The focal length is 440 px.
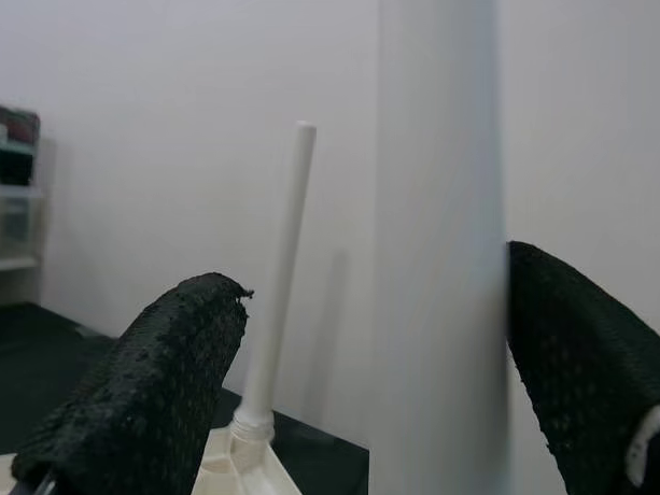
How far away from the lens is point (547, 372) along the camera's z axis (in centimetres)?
8.0

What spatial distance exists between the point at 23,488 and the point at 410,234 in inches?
2.71

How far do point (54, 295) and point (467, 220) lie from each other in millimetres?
970

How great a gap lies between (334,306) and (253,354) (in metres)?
0.148

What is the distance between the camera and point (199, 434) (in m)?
0.077

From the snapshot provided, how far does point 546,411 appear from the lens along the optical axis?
81 millimetres

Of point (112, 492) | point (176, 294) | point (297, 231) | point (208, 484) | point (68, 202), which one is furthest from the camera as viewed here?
point (68, 202)

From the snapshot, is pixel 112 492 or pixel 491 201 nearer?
pixel 112 492

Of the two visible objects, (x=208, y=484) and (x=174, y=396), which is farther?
(x=208, y=484)

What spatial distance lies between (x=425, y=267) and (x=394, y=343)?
1.6 centimetres

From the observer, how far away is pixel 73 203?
83.8 cm

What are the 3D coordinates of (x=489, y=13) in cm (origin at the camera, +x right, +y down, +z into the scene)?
(3.3, -4.8, 9.0)

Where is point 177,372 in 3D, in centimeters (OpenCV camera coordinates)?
(-2.3, 1.9, 6.6)

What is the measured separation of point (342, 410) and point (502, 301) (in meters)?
0.648

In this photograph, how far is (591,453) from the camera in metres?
0.066

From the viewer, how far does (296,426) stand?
2.171 feet

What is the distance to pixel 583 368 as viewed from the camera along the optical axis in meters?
0.070

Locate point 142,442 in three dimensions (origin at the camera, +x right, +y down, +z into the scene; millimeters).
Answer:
(-25, 26, 58)

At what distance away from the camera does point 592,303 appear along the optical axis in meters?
0.073

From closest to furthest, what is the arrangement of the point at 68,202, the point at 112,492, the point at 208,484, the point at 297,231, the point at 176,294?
the point at 112,492
the point at 176,294
the point at 208,484
the point at 297,231
the point at 68,202

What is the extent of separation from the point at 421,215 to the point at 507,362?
3.4 centimetres

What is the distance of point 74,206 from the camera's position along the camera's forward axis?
0.838 m

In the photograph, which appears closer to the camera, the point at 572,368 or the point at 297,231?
the point at 572,368
